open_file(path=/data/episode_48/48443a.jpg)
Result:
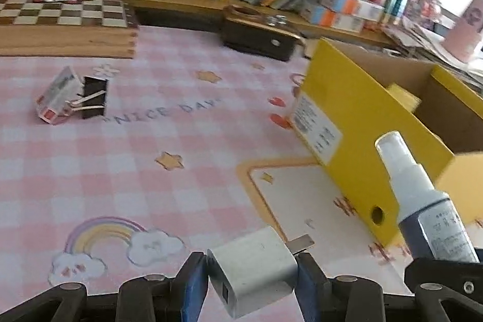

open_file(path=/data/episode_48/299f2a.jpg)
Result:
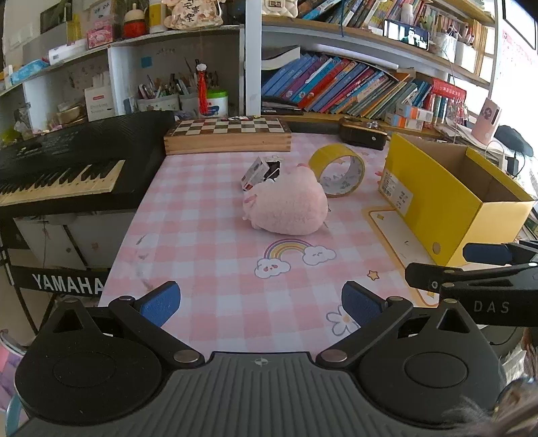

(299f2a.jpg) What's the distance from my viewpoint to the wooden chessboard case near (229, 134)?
~0.526 meters
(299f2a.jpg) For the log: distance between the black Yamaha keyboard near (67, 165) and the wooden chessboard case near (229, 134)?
~0.414 meters
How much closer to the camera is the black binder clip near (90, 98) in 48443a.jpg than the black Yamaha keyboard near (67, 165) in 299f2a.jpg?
0.109 meters
